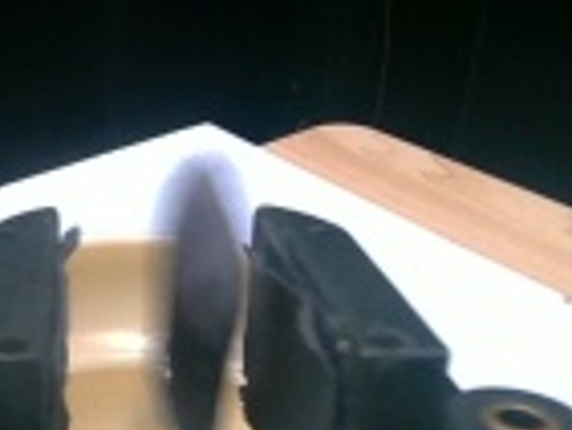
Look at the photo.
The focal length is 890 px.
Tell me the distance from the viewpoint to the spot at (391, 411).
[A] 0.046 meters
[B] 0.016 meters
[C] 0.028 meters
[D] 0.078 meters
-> [D]
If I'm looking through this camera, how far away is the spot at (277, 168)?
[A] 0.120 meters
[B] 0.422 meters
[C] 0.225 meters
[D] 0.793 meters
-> [B]
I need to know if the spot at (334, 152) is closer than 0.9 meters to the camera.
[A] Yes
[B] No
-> [A]
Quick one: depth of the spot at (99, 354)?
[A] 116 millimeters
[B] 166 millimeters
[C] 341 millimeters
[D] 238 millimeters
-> [B]
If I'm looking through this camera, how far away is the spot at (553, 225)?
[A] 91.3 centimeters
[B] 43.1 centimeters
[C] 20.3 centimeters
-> [B]
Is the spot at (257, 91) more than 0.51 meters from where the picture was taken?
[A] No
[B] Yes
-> [B]
